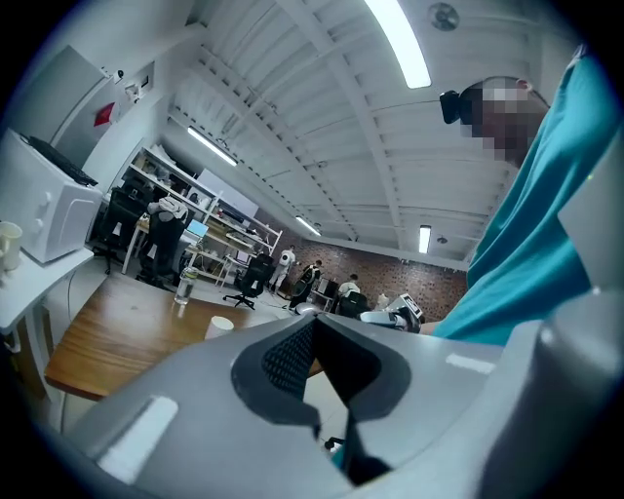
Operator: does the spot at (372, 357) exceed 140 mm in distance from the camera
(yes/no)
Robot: No.
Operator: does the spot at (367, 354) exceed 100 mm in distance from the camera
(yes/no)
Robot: No.
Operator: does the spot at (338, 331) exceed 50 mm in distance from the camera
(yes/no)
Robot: Yes.
